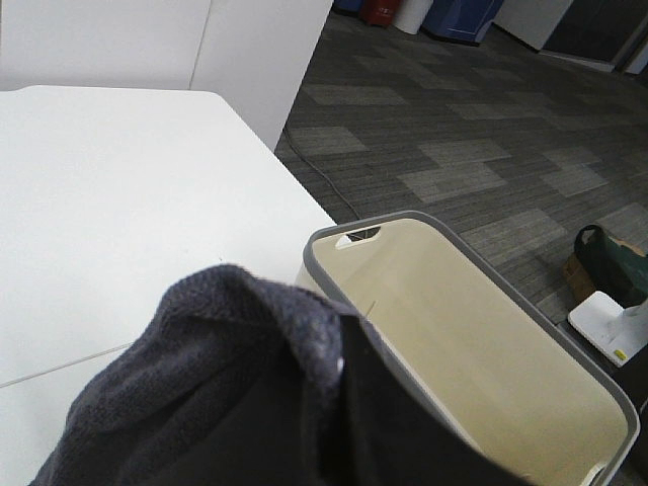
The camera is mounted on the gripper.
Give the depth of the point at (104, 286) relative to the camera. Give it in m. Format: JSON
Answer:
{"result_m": 0.67}
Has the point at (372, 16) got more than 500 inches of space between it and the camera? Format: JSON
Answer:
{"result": false}
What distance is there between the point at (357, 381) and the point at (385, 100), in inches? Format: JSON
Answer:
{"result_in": 156}
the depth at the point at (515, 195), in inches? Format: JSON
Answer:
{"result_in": 135}
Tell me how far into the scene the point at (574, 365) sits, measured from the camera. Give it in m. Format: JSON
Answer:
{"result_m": 0.59}
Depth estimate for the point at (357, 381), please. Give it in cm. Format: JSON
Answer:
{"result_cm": 9}
